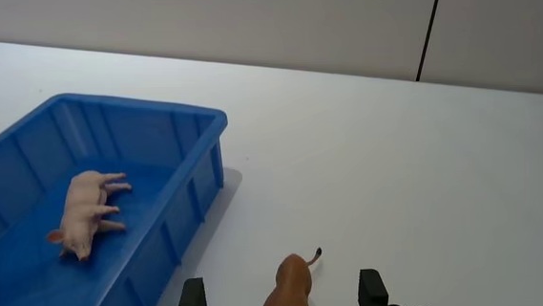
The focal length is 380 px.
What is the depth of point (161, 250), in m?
0.26
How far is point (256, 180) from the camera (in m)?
0.37
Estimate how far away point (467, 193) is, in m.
0.34
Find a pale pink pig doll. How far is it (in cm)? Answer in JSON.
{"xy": [89, 188], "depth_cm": 31.5}
